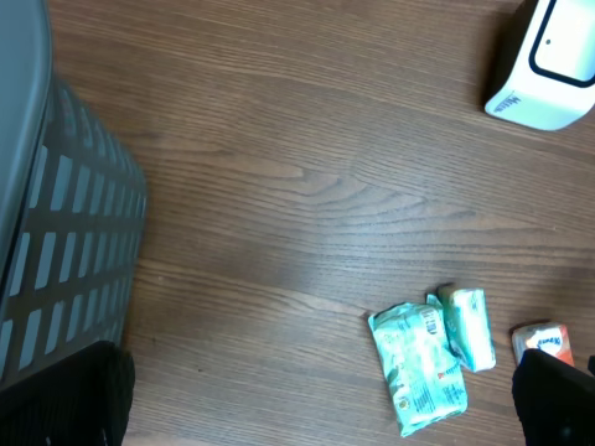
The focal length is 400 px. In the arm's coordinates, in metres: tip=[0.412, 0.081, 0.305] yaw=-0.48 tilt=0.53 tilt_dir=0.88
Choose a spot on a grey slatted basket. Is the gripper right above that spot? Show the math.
Grey slatted basket: pixel (67, 227)
Where the gripper would land: (282, 275)
Error right in the image ≈ -0.113 m
Error up in the image ≈ 0.038 m
Image right, in the arm's axes = (cos(yaw), sin(yaw)) = (cos(-0.48), sin(-0.48)) = (0.887, -0.462)
Image up, in the arm's axes = (-sin(yaw), cos(yaw)) = (0.462, 0.887)
Move = error right * image right + error up * image up = -0.113 * (0.887, -0.462) + 0.038 * (0.462, 0.887) = (-0.083, 0.086) m
Goal = tip + move = (0.412, 0.081) + (-0.083, 0.086) = (0.329, 0.167) m
Length of the move = sqrt((-0.083)^2 + 0.086^2) = 0.120 m
Lined up (within 0.02 m)? 0.120 >= 0.02, so no
